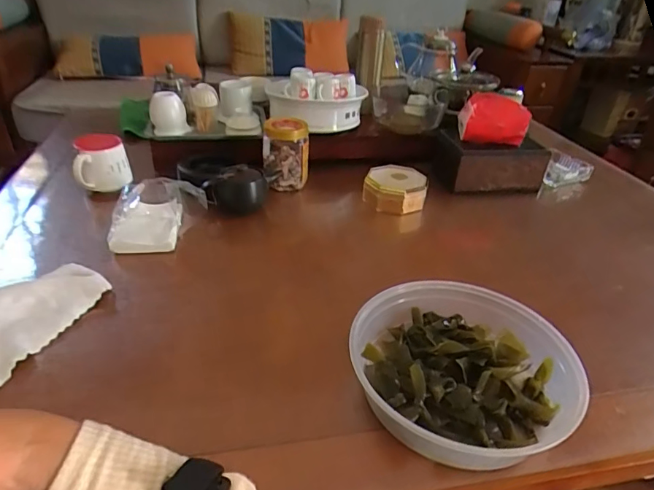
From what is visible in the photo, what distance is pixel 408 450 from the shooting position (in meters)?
0.468

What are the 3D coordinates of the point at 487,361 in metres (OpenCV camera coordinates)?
(0.185, 0.134, 0.534)

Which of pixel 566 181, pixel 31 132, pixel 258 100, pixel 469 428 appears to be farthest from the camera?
pixel 31 132

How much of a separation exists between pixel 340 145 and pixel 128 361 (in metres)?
0.696

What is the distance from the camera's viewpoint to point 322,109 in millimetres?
1000

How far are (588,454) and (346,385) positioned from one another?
0.845 ft

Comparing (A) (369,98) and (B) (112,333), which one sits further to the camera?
(A) (369,98)

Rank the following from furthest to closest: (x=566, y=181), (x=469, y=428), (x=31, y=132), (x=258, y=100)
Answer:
(x=31, y=132)
(x=258, y=100)
(x=566, y=181)
(x=469, y=428)

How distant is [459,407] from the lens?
478mm

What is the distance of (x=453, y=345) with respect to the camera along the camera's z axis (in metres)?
0.523

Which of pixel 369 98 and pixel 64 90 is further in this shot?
pixel 64 90

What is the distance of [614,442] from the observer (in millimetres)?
491

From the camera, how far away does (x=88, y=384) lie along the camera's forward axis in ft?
1.674

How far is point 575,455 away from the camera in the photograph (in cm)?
47.4

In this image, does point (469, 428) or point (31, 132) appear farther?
point (31, 132)

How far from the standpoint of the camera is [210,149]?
973 millimetres

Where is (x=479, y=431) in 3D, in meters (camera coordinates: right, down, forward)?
(0.151, 0.186, 0.462)

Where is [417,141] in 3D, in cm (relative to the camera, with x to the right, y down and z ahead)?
(21.1, -24.2, 108.7)

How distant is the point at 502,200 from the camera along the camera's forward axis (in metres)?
0.988

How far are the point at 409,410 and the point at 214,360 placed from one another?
0.227m

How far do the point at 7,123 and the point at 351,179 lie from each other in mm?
1323

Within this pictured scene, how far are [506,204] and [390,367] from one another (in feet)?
1.962

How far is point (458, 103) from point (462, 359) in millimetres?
729
